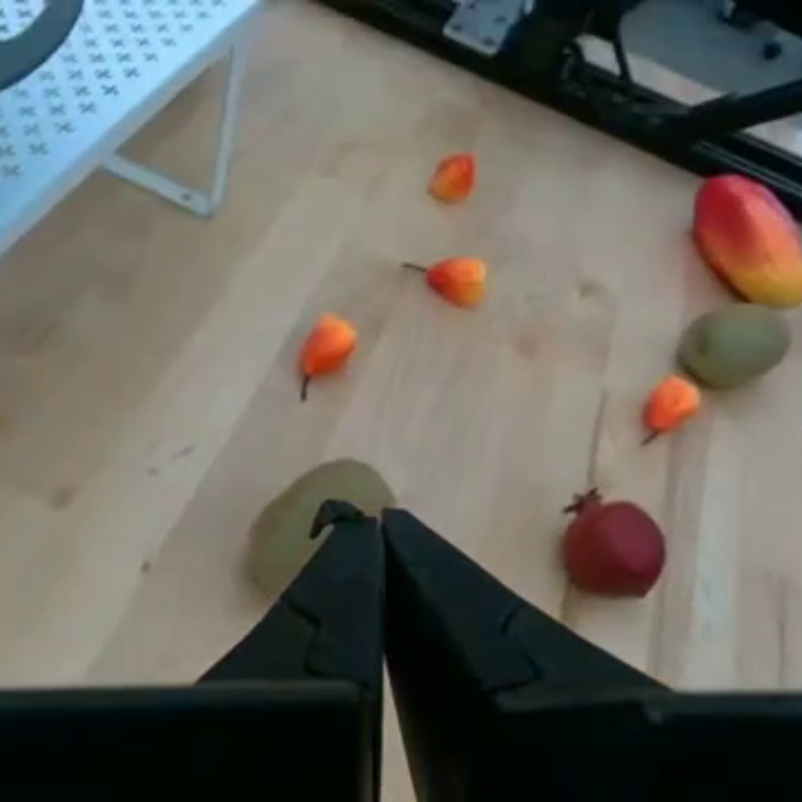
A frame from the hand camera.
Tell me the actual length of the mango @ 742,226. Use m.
0.121
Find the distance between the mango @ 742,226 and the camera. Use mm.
529
